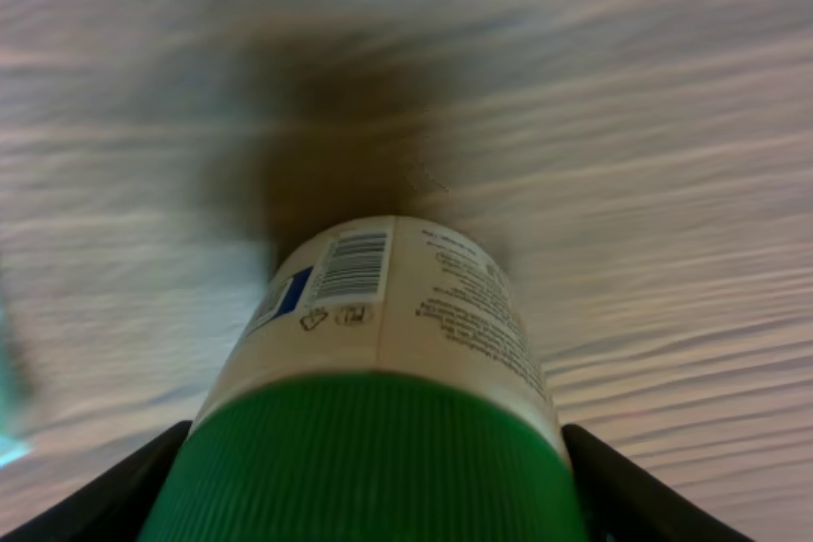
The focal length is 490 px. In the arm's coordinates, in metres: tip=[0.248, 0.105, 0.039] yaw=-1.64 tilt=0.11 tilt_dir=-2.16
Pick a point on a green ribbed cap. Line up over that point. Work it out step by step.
Green ribbed cap: pixel (374, 456)
Spot straight below the gripper: (368, 315)
Error right in the picture ~ -0.003 m
Error up in the picture ~ 0.029 m, ignoring height (the point only appears below the landing spot because of the viewpoint)
Picture right, in the arm's axes = (cos(yaw), sin(yaw)) = (cos(-1.64), sin(-1.64)) = (-0.069, -0.998)
Picture up, in the arm's axes = (-sin(yaw), cos(yaw)) = (0.998, -0.069)
Move = error right * picture right + error up * picture up = -0.003 * (-0.069, -0.998) + 0.029 * (0.998, -0.069) = (0.029, 0.001) m
Target = tip + move = (0.248, 0.105) + (0.029, 0.001) = (0.277, 0.106) m
Length of the move = sqrt(0.029**2 + 0.001**2) = 0.029 m
Lined up before moving (within 0.02 m)? 0.029 >= 0.02, so no
